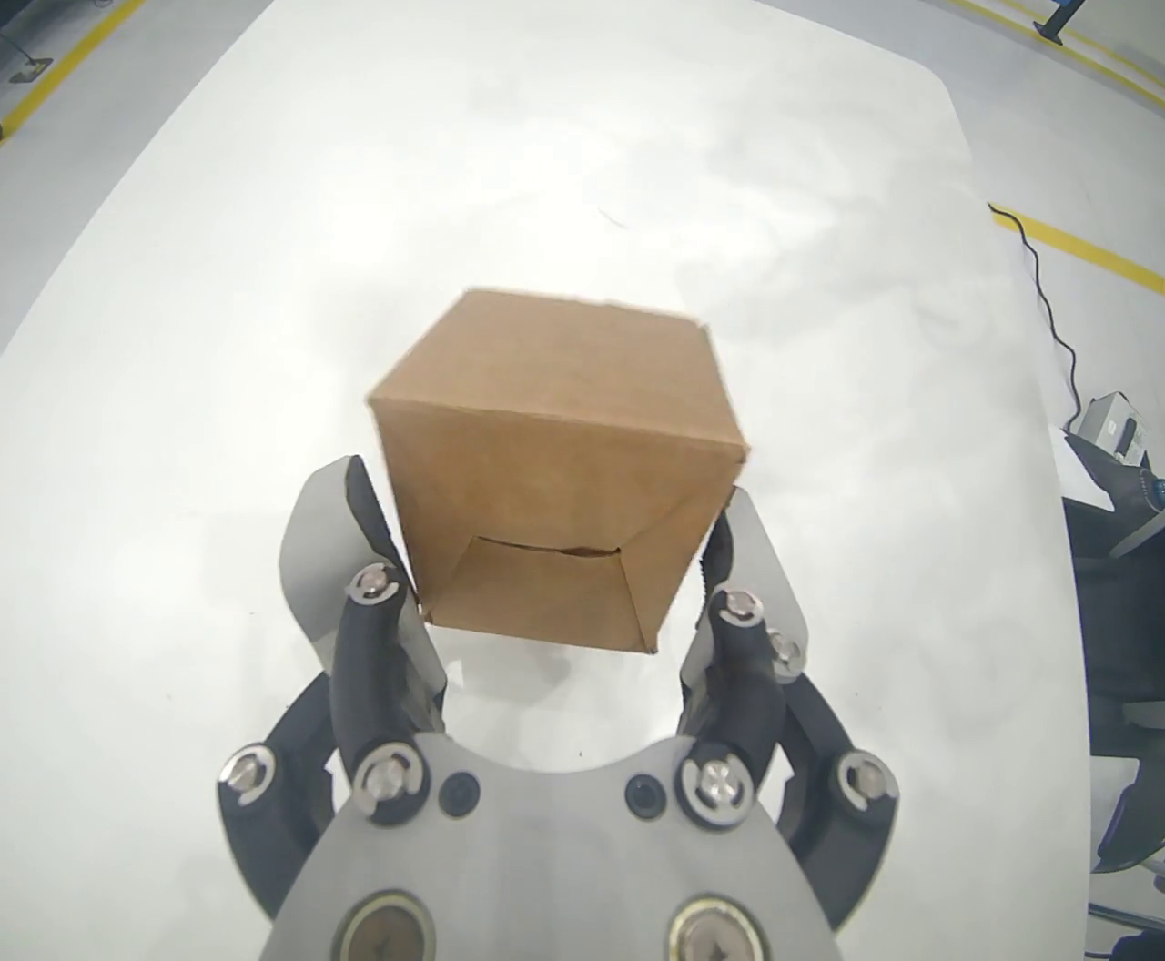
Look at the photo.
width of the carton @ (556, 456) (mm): 71
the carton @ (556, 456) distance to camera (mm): 85
